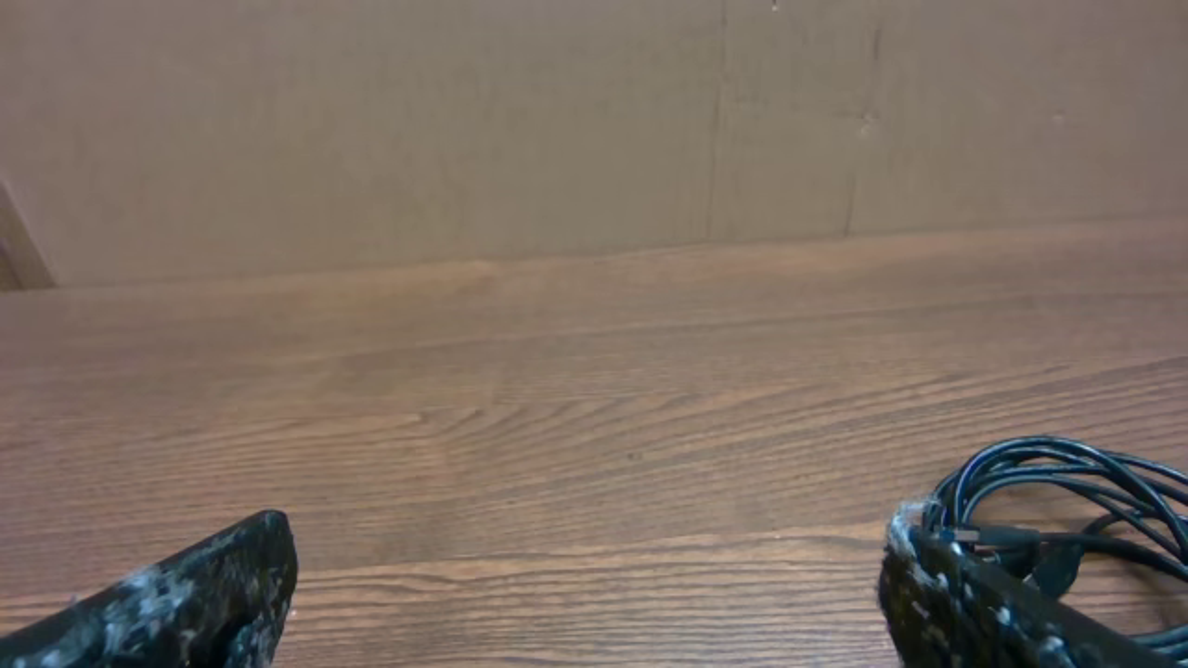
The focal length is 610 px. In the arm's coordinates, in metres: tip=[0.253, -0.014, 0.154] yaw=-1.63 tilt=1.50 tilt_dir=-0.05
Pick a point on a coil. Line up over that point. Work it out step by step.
Coil: pixel (1077, 492)
Spot straight below the gripper: below the image
Error right in the image ≈ 0.248 m
Error up in the image ≈ 0.166 m
Image right, in the arm's axes = (cos(yaw), sin(yaw)) = (cos(-1.63), sin(-1.63)) = (-0.059, -0.998)
Image up, in the arm's axes = (-sin(yaw), cos(yaw)) = (0.998, -0.059)
Move = error right × image right + error up × image up = 0.248 × (-0.059, -0.998) + 0.166 × (0.998, -0.059) = (0.151, -0.257) m
New position = tip + move = (0.253, -0.014) + (0.151, -0.257) = (0.404, -0.271) m
Distance to move = √(0.151² + (-0.257)²) = 0.298 m
Already lined up (within 0.02 m)? 0.298 ≥ 0.02, so no
